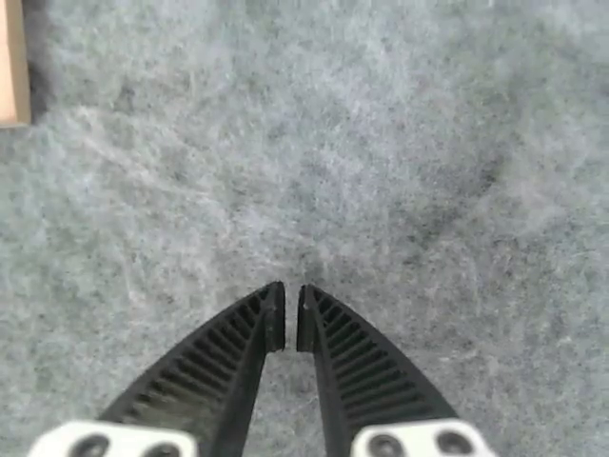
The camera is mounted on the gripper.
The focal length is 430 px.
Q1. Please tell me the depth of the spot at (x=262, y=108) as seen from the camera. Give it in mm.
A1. About 128 millimeters.

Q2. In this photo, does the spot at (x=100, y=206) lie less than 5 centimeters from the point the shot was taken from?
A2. Nope

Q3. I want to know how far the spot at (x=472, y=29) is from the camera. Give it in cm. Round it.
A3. The depth is 13 centimeters.

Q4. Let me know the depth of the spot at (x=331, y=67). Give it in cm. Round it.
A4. It's 13 centimeters away.

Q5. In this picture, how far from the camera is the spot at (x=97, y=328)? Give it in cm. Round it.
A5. Approximately 12 centimeters.

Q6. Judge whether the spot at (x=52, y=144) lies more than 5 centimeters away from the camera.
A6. Yep

